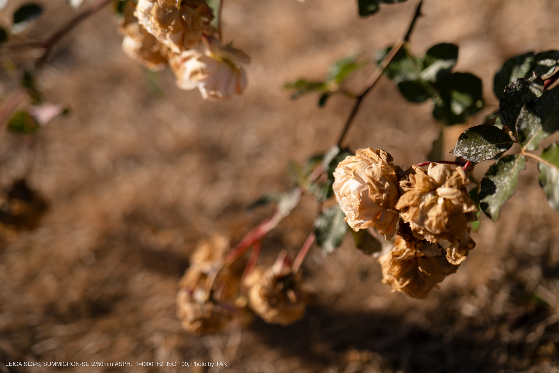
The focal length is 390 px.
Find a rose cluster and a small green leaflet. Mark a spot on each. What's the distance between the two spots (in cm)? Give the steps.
Rose cluster: at (409, 216), depth ≈ 20.5 cm
Small green leaflet: at (500, 184), depth ≈ 21.6 cm
Difference across the image ≈ 5.6 cm
Depth difference = 21.6 − 20.5 = 1.1 cm
Distance = √(difference across the image² + depth difference²) = √(5.6² + 1.1²) = 5.7 cm
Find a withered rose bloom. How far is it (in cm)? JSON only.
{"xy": [438, 207], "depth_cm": 20.1}
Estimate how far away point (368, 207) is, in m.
0.22
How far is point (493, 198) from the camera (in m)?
0.21
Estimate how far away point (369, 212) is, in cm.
22.0
